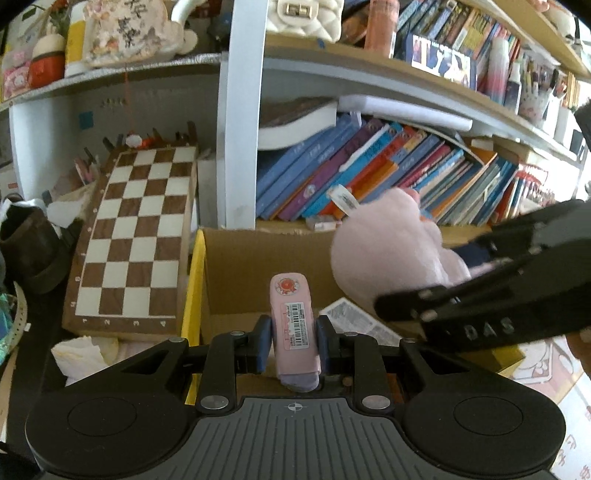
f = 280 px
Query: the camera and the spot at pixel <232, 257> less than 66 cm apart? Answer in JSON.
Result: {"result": true}
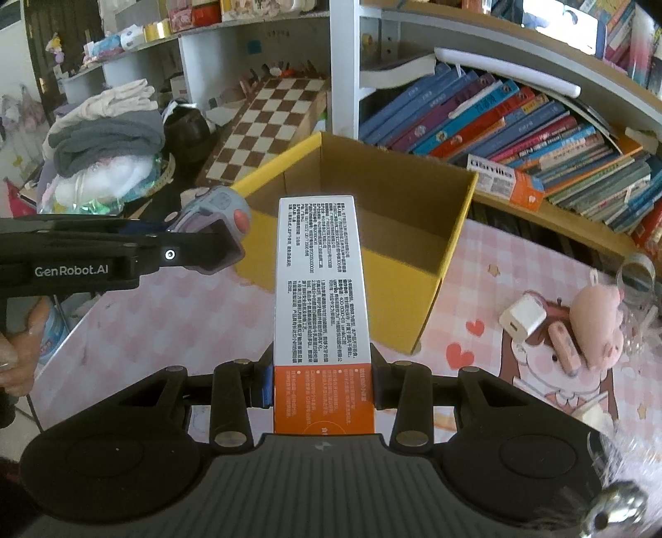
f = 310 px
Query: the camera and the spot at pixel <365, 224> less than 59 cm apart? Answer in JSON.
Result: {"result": true}
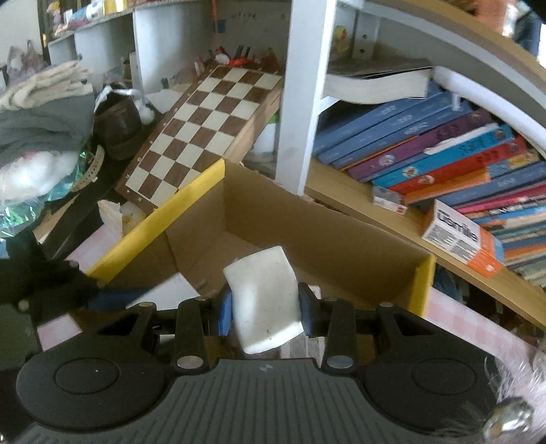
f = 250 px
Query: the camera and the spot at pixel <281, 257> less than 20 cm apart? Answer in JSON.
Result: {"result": true}
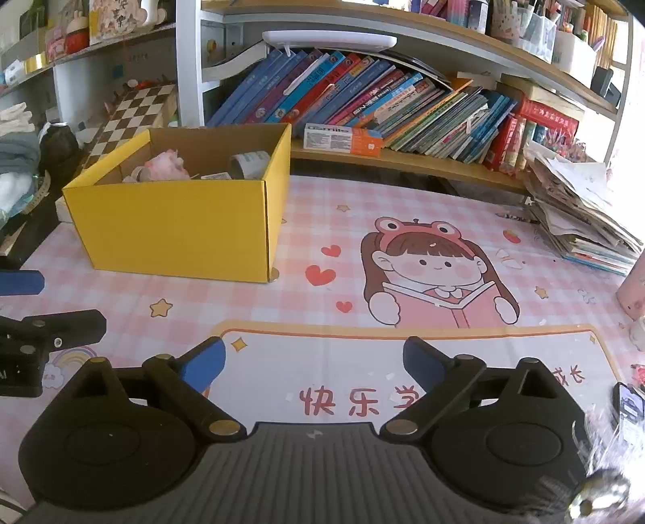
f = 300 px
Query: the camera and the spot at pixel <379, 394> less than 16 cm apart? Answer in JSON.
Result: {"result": false}
